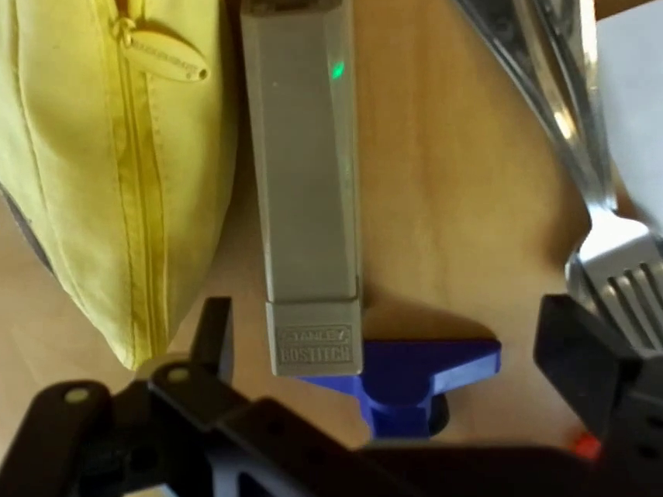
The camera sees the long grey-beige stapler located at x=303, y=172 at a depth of 18 cm.
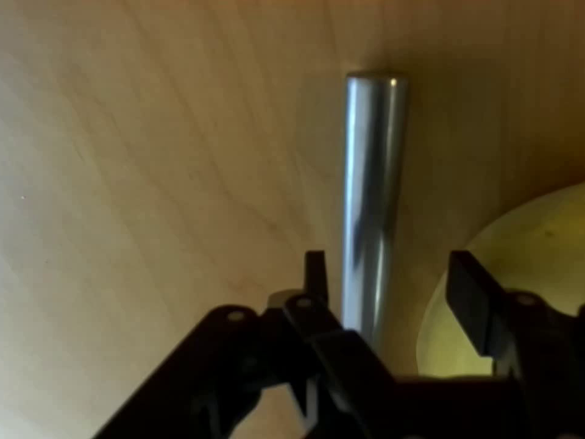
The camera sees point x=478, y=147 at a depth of 17 cm.
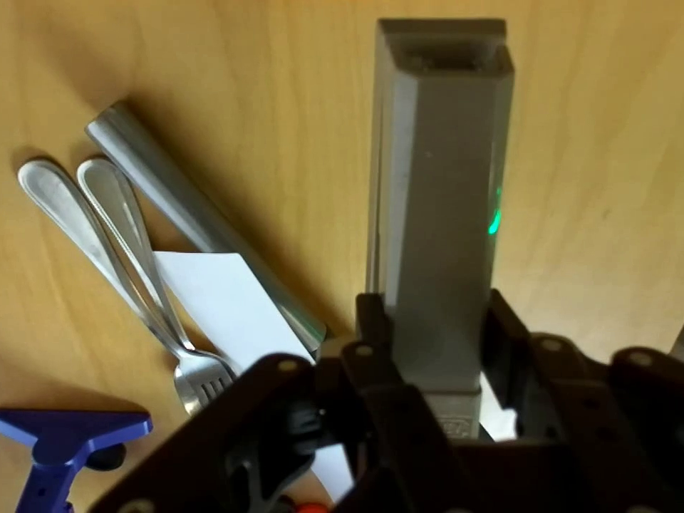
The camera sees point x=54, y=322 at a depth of 31 cm.
